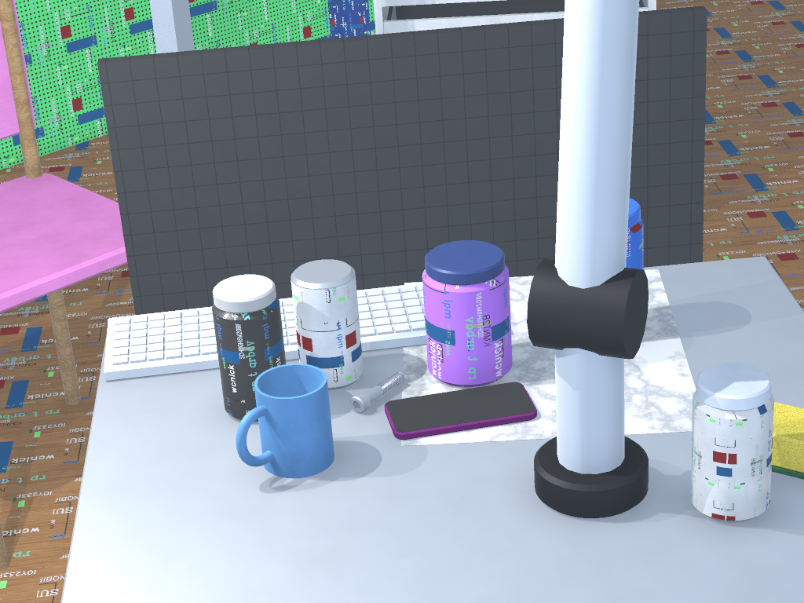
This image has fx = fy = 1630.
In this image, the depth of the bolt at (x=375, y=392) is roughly 1.65 meters.
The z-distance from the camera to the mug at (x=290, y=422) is 1.51 meters.
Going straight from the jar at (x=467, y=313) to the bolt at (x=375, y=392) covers 0.12 meters.
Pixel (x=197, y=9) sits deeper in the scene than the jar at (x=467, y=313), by 2.91 meters.
